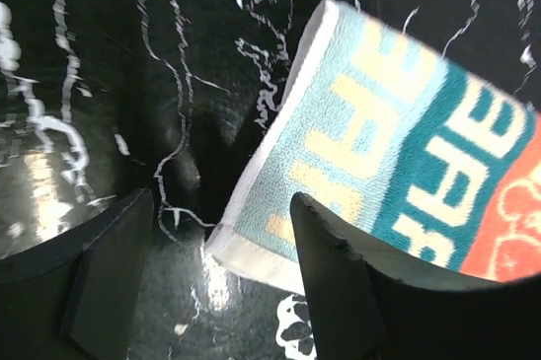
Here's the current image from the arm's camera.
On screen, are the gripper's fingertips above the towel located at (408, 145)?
No.
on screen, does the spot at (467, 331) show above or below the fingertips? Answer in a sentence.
The spot at (467, 331) appears below the fingertips in the image.
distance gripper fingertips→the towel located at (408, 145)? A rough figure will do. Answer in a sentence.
The gap between the jaw tips and the towel located at (408, 145) is about 10 cm.
